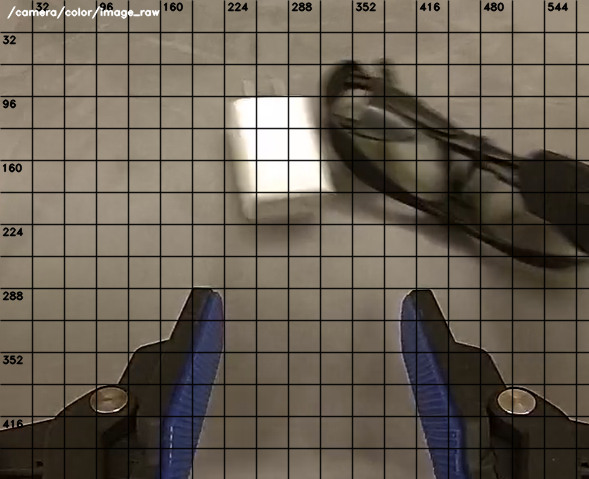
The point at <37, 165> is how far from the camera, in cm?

18.8 cm

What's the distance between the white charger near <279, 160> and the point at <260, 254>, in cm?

3.6 cm

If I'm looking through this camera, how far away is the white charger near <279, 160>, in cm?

18.5 cm

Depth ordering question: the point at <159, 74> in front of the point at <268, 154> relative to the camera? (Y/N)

N

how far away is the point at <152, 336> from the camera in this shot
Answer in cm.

17.4 cm

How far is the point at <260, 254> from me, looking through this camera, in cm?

19.3 cm

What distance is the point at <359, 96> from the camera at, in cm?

19.9 cm

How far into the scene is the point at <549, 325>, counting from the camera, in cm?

20.3 cm

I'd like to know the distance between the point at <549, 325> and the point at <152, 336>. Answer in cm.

16.3 cm

